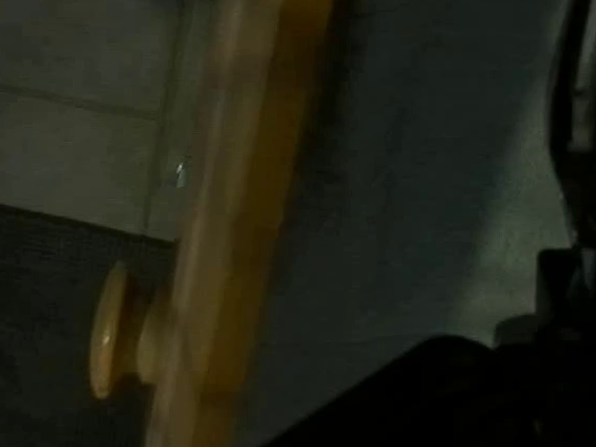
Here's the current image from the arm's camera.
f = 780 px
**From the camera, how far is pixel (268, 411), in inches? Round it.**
approx. 14 inches

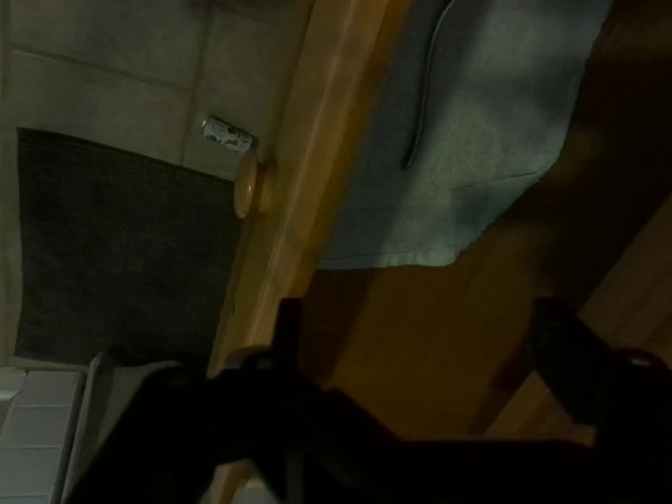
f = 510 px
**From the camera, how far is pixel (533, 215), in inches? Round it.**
approx. 19 inches

